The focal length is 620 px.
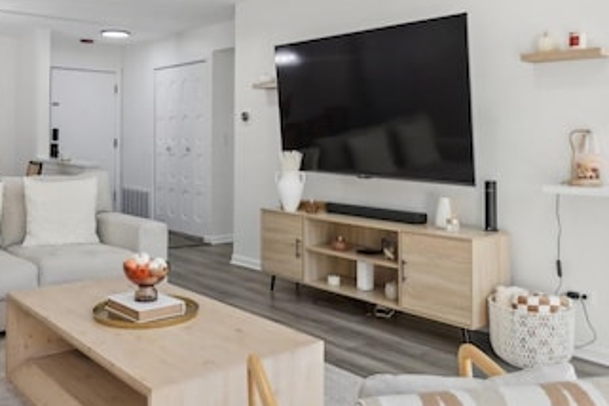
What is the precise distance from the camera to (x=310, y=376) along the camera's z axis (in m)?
2.25

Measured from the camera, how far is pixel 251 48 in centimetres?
526

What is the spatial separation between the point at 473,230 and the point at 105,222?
2381 millimetres

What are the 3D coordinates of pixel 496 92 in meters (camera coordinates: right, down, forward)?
(1.11, -0.66, 3.69)

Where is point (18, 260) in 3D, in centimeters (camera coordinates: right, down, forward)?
(-167, 34, 350)

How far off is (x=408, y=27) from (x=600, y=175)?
133 centimetres

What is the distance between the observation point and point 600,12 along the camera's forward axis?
3.22m

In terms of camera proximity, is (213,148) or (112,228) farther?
(213,148)

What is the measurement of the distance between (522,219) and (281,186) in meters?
1.68

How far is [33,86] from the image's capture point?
6.64 m

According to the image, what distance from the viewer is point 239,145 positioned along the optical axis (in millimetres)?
5429

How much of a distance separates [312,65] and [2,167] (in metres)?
4.74

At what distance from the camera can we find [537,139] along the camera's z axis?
11.6 ft

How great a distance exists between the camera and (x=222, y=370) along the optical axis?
200 cm

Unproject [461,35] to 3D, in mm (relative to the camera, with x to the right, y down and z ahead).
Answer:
(861, -937, 3450)

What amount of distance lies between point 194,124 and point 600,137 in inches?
179

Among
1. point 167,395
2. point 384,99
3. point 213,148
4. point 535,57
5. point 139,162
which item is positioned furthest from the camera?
point 139,162

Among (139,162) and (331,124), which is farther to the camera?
(139,162)

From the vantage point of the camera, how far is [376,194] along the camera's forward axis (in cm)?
441

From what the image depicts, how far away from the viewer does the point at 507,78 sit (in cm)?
364

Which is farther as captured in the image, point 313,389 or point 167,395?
point 313,389

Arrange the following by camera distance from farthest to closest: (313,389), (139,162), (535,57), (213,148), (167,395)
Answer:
(139,162) → (213,148) → (535,57) → (313,389) → (167,395)

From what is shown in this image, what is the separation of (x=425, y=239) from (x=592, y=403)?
272 cm
